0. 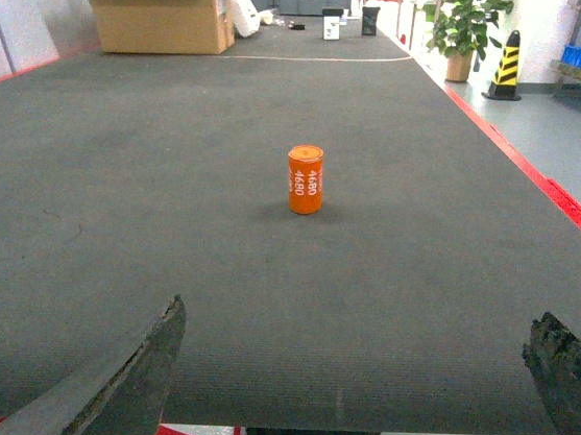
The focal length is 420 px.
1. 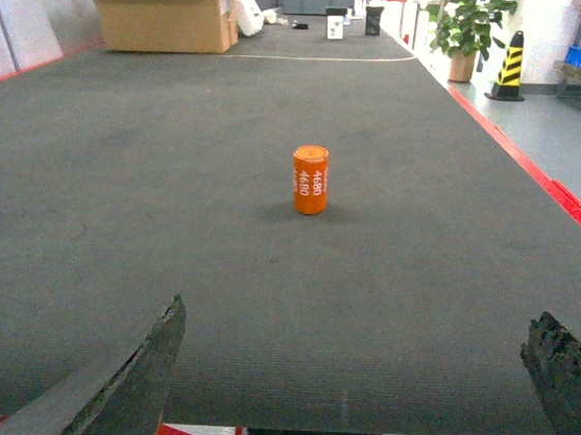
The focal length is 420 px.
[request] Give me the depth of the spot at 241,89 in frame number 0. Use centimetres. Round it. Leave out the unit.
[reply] 115
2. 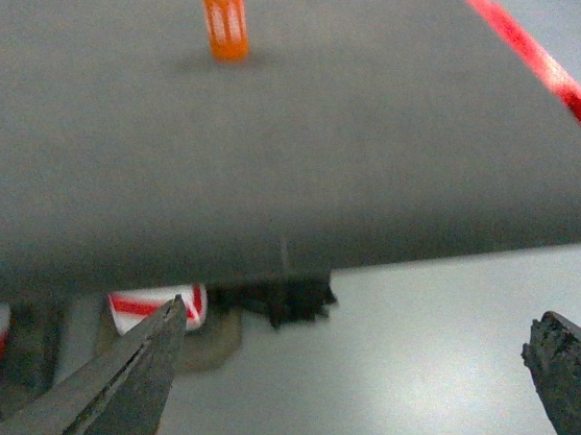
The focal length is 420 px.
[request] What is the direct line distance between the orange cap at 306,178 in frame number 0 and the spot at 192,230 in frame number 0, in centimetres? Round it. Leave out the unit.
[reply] 16
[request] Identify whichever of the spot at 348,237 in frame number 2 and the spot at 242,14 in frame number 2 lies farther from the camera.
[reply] spot at 242,14 in frame number 2
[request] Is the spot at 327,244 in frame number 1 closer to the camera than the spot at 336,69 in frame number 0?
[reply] Yes
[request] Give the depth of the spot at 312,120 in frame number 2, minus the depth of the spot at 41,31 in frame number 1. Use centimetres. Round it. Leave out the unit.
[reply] -104
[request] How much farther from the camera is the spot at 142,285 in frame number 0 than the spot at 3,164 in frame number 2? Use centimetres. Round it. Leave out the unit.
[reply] 7
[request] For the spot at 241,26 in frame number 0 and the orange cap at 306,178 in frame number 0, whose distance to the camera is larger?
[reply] spot at 241,26 in frame number 0
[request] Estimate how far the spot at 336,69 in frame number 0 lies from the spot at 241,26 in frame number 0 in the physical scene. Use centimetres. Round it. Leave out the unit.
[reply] 81
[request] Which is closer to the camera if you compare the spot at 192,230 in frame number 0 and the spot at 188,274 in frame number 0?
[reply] spot at 188,274 in frame number 0
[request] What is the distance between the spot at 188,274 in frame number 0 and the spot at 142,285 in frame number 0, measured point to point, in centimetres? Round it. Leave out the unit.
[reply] 5
